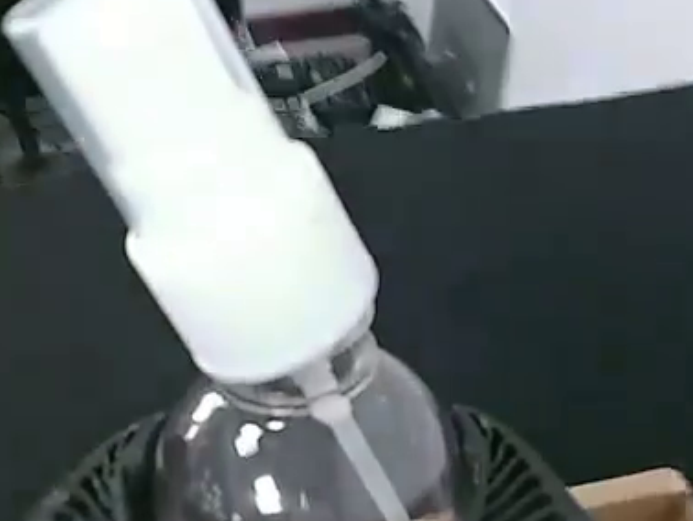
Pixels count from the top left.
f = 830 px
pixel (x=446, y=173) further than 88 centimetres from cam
No
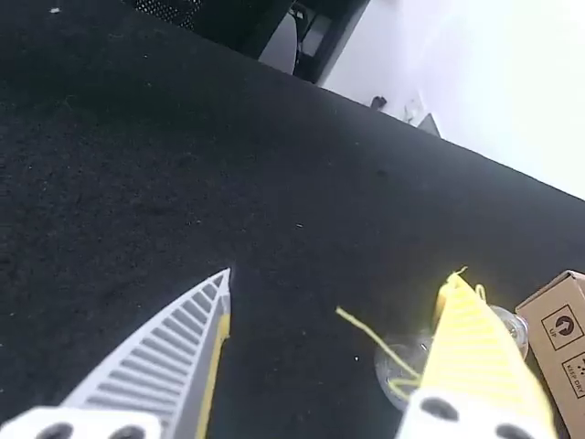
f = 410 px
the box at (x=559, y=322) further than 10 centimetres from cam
Yes
